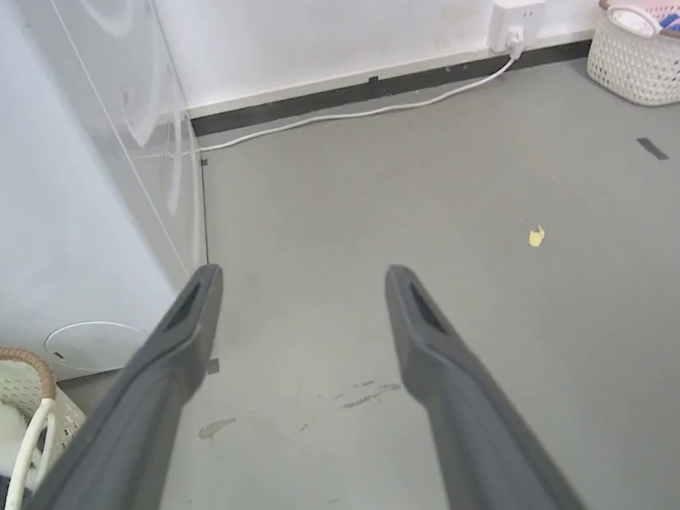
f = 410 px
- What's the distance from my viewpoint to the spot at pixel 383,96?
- 0.888 m
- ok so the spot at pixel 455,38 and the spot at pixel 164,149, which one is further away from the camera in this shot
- the spot at pixel 455,38
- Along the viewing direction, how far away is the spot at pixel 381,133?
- 0.823 m
